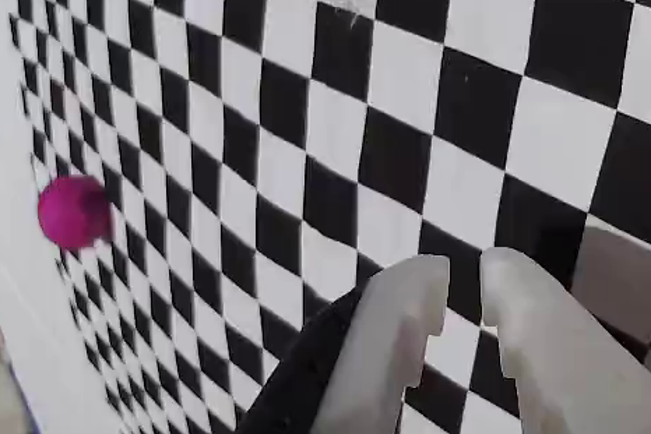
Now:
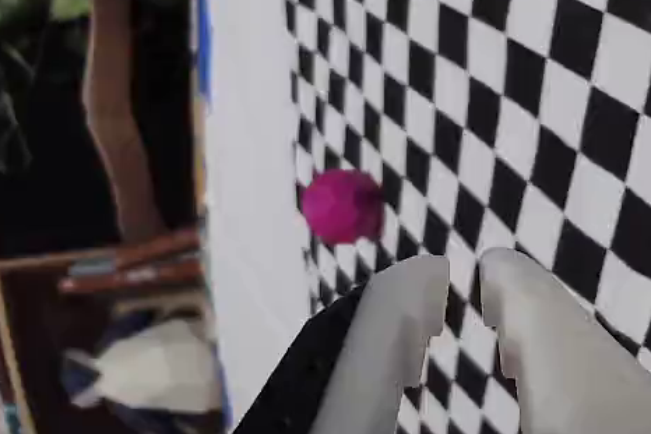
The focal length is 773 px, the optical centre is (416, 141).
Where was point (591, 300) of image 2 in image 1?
[298, 273]
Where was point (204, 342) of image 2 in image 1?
[6, 367]
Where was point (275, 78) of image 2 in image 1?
[9, 95]
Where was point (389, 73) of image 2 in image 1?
[95, 74]
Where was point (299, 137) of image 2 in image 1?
[34, 149]
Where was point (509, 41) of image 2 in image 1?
[187, 25]
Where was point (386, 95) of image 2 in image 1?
[95, 96]
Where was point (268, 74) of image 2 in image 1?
[4, 91]
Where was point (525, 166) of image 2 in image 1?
[217, 147]
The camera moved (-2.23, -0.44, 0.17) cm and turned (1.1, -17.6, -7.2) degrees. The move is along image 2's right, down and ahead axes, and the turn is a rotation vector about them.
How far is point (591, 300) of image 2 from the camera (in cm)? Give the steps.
Same point in image 1: (298, 273)
Lens distortion: too large to triangulate
Estimated depth ≈ 21.1 cm
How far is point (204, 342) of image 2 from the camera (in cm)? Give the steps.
Same point in image 1: (6, 367)
Lens distortion: too large to triangulate
Estimated depth ≈ 133.1 cm
